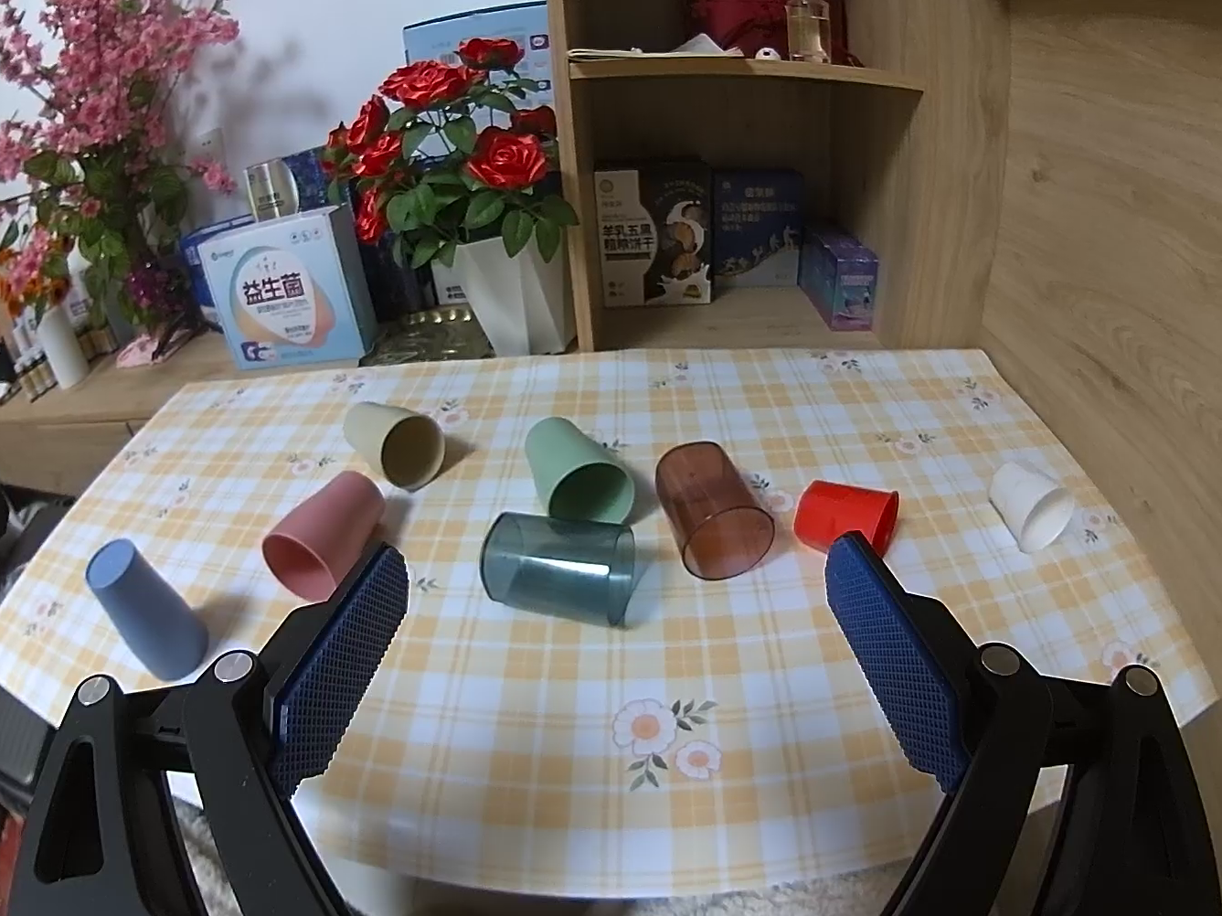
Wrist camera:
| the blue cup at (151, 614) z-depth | 28.6 centimeters |
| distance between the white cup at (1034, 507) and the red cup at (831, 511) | 18.1 centimeters |
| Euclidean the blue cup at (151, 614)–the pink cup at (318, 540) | 15.4 centimeters |
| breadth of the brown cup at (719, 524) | 6.1 centimeters |
